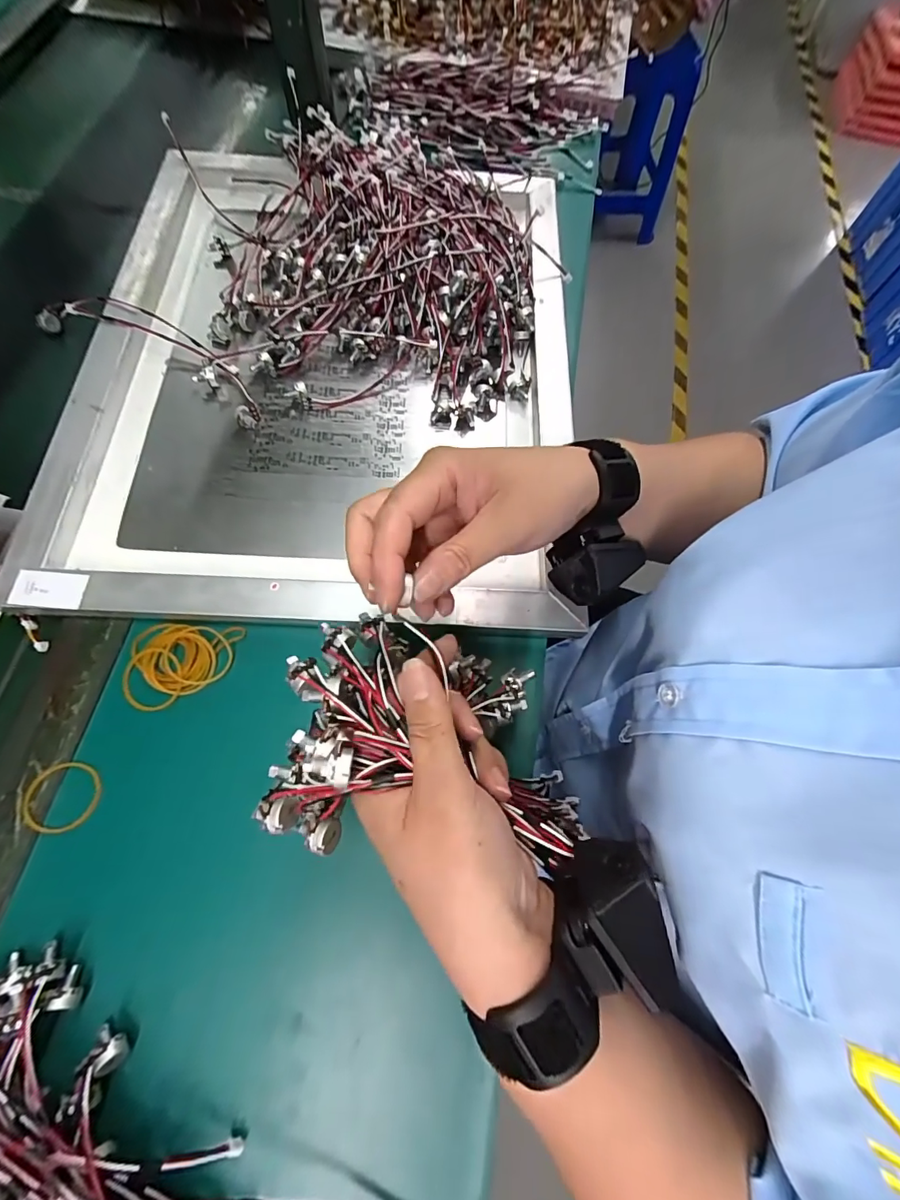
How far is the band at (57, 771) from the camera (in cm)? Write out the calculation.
Edge pixels: (17, 798), (101, 798)
Physical size ~ 5.3 cm
Size in the image = 101 - 17 = 84 px
Focal length ~ 450 px
Depth = focal length * physical size / size in the image = 450 * 5.3 / 84 = 28.4 cm
